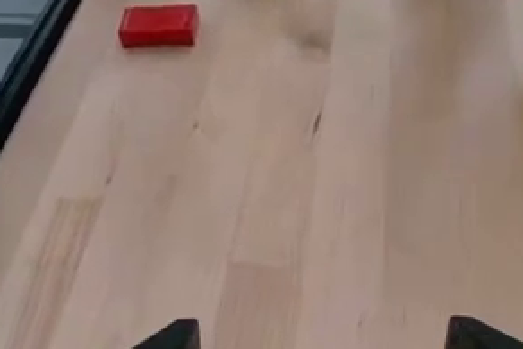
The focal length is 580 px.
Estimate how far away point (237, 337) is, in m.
0.329
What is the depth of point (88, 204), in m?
0.392
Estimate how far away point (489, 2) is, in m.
0.485
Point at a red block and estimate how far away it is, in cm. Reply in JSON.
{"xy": [156, 25], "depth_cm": 47.5}
